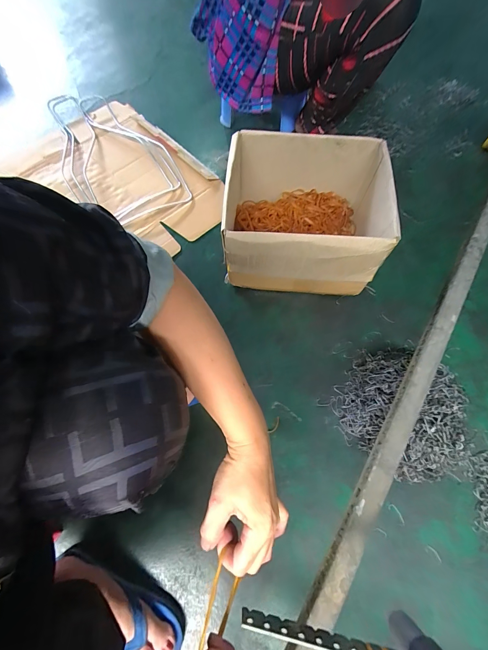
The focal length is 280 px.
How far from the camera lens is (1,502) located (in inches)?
6.92

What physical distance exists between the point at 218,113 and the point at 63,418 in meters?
0.966

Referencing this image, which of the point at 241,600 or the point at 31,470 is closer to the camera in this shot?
the point at 31,470

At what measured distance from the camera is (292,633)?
0.786ft

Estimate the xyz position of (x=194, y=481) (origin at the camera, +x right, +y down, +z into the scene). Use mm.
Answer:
(-93, 294, 531)

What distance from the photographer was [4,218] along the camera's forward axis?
0.145 m

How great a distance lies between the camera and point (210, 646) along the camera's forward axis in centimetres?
24.6

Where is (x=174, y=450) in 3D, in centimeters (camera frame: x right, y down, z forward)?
(-5.3, 9.6, 21.5)

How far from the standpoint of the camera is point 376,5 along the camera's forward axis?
1.511 ft

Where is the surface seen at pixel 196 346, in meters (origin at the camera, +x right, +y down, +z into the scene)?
(-0.048, 0.021, 0.287)

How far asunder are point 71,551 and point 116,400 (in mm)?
489

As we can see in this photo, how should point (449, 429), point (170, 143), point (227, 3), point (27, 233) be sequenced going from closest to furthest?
point (27, 233) < point (449, 429) < point (227, 3) < point (170, 143)

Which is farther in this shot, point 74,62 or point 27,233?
point 74,62

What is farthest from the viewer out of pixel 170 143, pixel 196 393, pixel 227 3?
pixel 170 143

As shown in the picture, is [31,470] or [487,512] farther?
[487,512]

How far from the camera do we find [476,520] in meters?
0.512

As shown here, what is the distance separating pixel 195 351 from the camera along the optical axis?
11.22 inches

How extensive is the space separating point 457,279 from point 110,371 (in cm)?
57.9

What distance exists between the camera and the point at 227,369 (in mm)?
299

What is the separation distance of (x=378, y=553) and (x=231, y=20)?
3.448ft

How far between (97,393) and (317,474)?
1.605ft

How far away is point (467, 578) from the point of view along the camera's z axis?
0.486 m

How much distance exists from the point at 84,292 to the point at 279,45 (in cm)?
72.8
